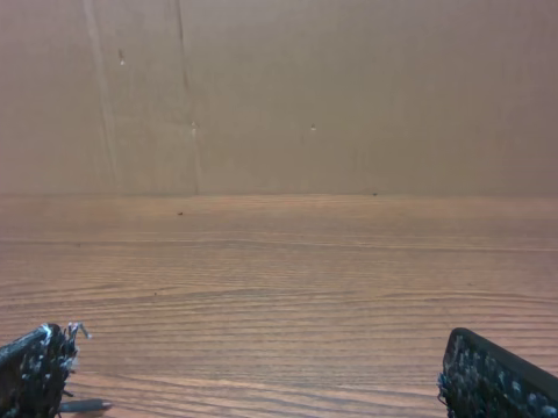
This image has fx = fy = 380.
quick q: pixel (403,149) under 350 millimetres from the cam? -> no
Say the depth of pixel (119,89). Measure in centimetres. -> 58.2
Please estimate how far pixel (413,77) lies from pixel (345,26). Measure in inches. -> 4.8
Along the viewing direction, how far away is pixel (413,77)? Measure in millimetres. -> 553
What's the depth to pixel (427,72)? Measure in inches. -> 21.6
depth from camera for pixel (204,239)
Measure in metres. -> 0.507
